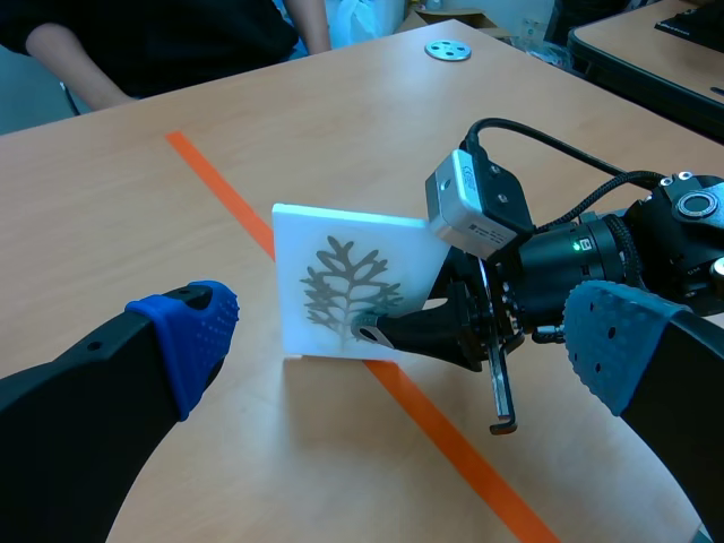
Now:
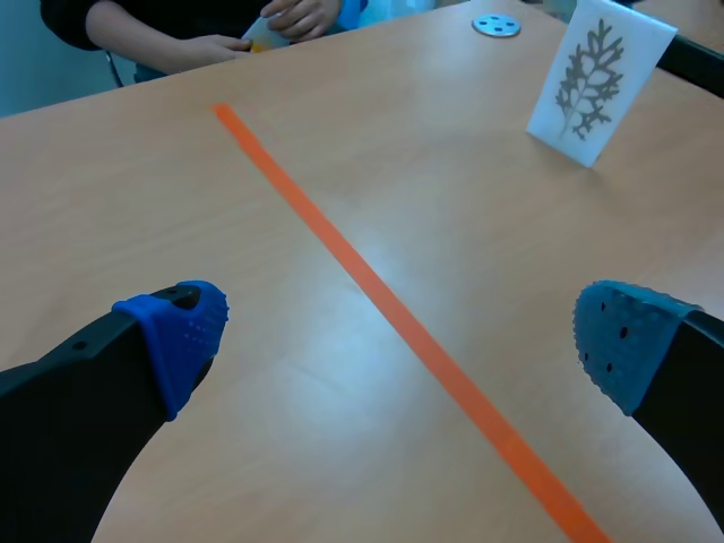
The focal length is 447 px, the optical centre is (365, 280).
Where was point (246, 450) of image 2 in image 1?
[201, 485]
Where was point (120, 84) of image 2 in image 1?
[77, 112]
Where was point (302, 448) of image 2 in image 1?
[260, 479]
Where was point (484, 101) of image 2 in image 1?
[438, 122]
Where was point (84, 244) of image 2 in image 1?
[31, 279]
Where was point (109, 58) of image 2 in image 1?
[63, 86]
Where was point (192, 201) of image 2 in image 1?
[146, 231]
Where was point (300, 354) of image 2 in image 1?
[257, 382]
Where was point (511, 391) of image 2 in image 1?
[470, 409]
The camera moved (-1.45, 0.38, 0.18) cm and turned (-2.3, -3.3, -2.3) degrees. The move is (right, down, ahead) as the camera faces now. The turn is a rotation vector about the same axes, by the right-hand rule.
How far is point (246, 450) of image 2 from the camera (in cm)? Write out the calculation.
Same point in image 1: (201, 485)
Lens distortion: small
With the camera's turn undone = (201, 485) rotated by (2.3, 3.3, 2.3) degrees = (225, 454)
Shift in x = 225 - 246 = -21 px
Pixels from centre = 225 - 365 = -140 px
Depth = (focal length * move right - pixels from centre * move ahead) / shift = (447 * (-1.45) - (-140) * 0.18) / (-21) = (-648.15 - (-25.2)) / (-21) = -622.95 / (-21) = 29.7 cm
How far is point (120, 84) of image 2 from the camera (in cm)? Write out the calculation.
Same point in image 1: (77, 112)
Lens distortion: small
With the camera's turn undone = (77, 112) rotated by (2.3, 3.3, 2.3) degrees = (115, 87)
Shift in x = 115 - 120 = -5 px, too small to triangulate
Estimated depth: about 97.0 cm
